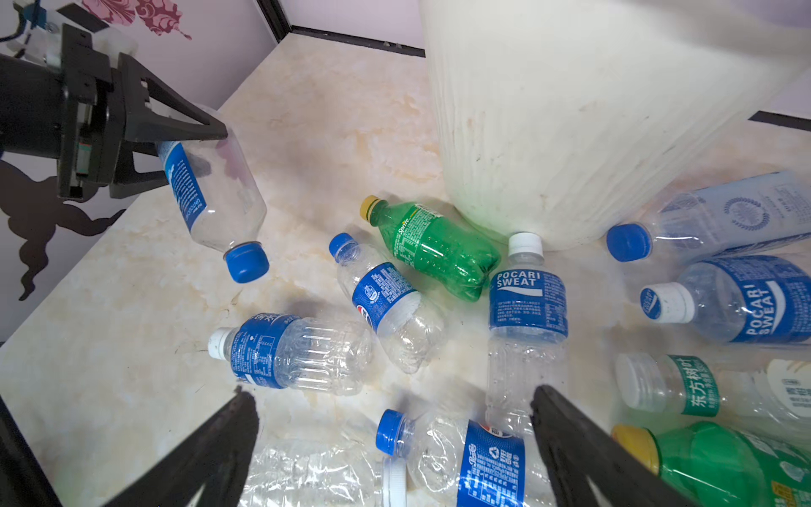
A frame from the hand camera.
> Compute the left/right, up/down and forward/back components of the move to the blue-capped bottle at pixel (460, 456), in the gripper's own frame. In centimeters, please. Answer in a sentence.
In the end effector's own frame, reaching the blue-capped bottle at pixel (460, 456) takes a move of 5.0 cm right, 13.5 cm down and 5.5 cm forward.
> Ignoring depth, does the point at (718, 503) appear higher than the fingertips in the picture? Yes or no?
No.
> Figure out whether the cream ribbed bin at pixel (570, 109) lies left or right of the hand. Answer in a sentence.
To center on the cream ribbed bin at pixel (570, 109), the arm must translate right.
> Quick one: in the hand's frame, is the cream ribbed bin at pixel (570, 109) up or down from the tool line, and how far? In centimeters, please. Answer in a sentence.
The TCP, moving up or down in the tool frame to center on the cream ribbed bin at pixel (570, 109), needs to go 7.8 cm up.
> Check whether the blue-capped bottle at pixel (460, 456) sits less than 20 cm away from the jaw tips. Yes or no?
yes
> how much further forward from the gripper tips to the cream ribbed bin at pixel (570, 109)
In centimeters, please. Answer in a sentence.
The cream ribbed bin at pixel (570, 109) lies ahead of the gripper tips, along the gripper axis, by 10.0 cm.
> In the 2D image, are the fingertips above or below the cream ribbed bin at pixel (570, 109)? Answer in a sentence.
The fingertips appear below the cream ribbed bin at pixel (570, 109) in the 2D image.
